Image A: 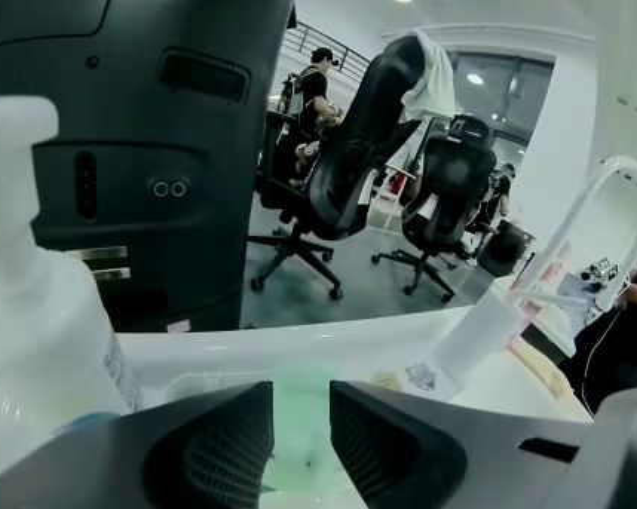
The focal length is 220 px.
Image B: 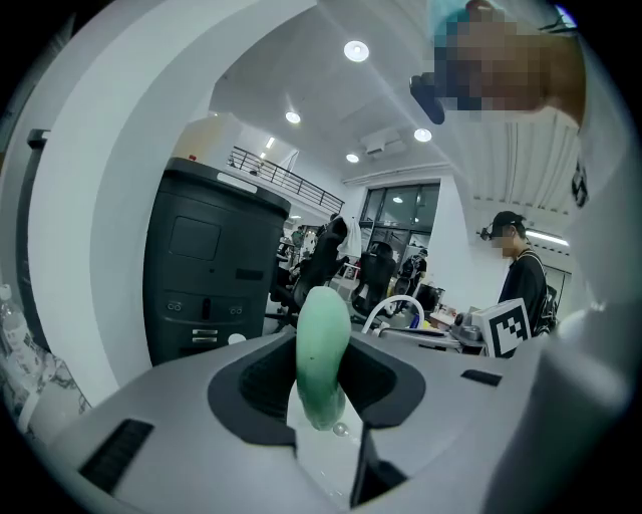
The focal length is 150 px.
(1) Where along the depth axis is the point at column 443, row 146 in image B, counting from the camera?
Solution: 127.6 inches
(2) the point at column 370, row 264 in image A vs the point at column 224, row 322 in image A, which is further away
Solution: The point at column 370, row 264 in image A
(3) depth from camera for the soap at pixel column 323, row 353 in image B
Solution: 3.0 inches
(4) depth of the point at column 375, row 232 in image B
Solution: 239.2 inches
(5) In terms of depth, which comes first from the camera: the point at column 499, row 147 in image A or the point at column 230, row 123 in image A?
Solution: The point at column 230, row 123 in image A
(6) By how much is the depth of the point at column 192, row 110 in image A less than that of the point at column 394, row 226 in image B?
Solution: 203.3 inches
